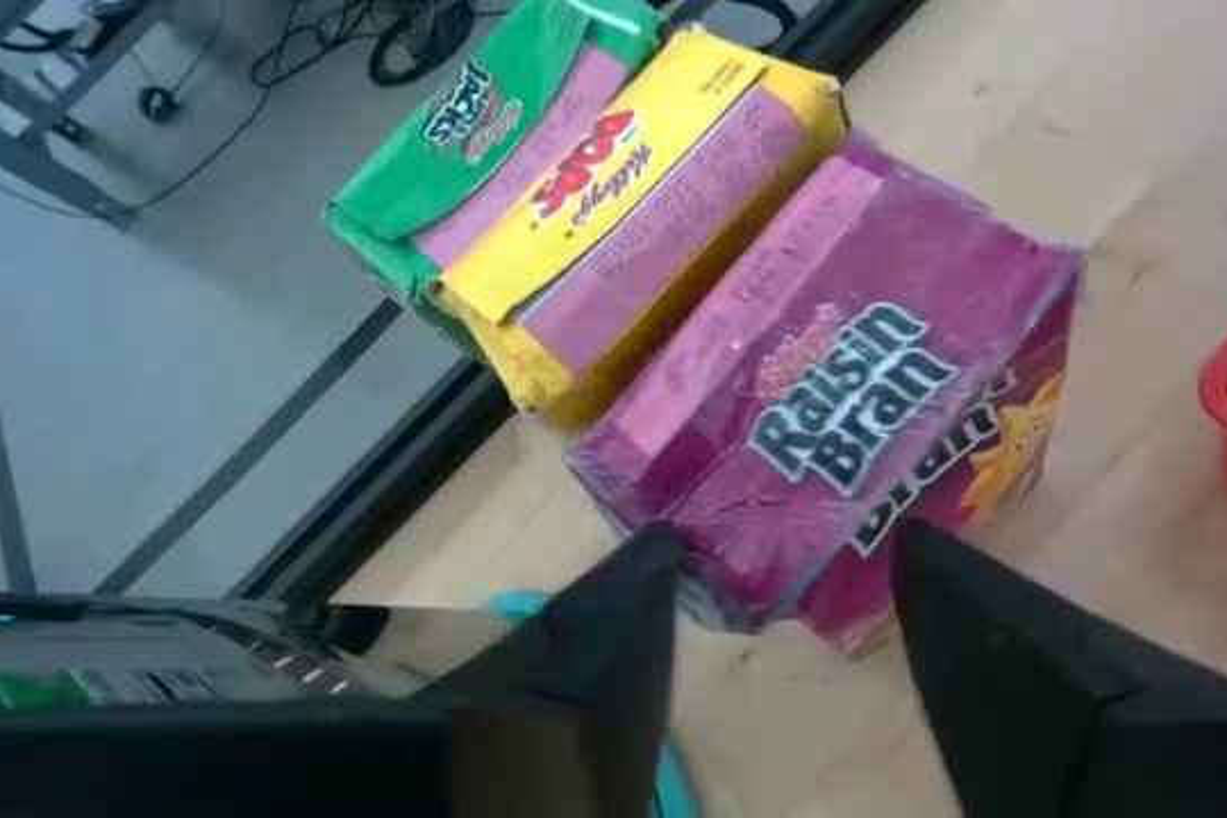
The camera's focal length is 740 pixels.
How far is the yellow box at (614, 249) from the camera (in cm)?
11.7
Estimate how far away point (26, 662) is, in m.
0.105
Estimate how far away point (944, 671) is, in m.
0.086
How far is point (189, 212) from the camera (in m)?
2.051
